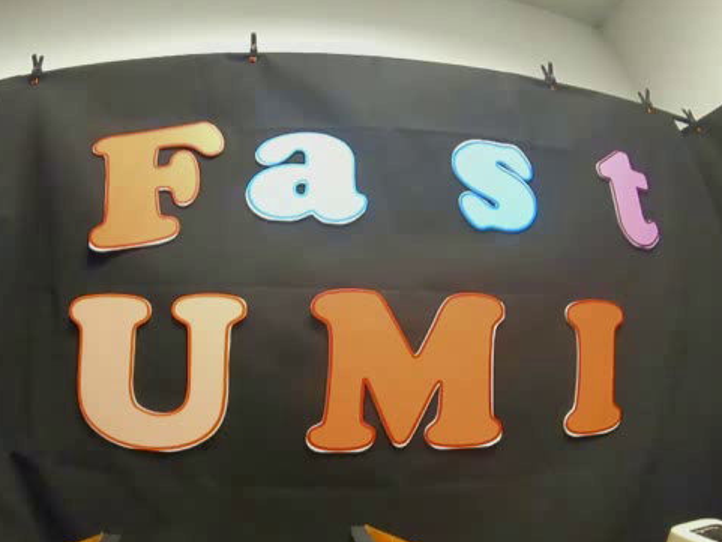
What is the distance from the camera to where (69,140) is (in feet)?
2.58

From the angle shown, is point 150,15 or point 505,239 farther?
point 150,15

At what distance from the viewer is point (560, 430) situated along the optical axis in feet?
2.58

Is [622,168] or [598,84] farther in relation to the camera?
[598,84]

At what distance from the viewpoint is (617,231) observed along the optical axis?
905 millimetres

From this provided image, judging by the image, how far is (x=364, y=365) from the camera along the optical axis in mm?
756

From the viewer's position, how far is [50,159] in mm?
765

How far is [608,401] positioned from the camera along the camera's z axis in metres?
0.82

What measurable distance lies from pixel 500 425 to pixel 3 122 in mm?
1181

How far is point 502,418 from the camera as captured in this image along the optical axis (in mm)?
773

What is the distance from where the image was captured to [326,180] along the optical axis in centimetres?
84.4

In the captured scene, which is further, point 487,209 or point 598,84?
point 598,84

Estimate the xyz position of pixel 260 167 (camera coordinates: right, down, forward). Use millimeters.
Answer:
(-171, -212, 826)

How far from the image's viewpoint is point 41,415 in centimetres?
65.0

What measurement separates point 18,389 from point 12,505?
245mm

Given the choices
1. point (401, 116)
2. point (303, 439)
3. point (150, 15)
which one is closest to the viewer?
point (303, 439)

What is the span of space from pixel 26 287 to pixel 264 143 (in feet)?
1.75

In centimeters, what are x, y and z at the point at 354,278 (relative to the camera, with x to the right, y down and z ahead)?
(-0.9, 1.4, 79.2)

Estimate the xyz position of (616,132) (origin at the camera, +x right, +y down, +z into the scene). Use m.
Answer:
(0.626, -0.375, 0.980)

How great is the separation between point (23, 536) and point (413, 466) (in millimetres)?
707

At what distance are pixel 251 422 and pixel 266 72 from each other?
2.491ft

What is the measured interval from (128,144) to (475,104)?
70.3cm

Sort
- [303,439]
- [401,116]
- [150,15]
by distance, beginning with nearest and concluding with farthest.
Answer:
1. [303,439]
2. [401,116]
3. [150,15]
